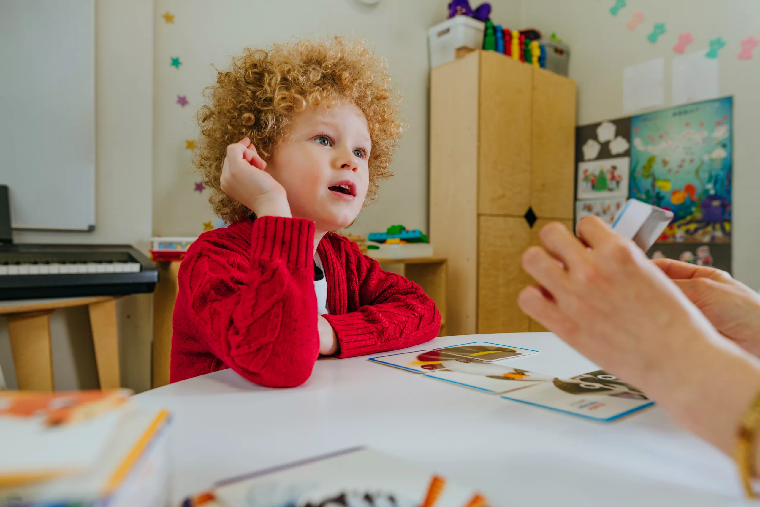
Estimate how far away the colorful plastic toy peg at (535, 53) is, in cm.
287.9
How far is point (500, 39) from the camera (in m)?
2.762
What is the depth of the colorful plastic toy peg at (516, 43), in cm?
280.9
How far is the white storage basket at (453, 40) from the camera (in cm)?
272.9
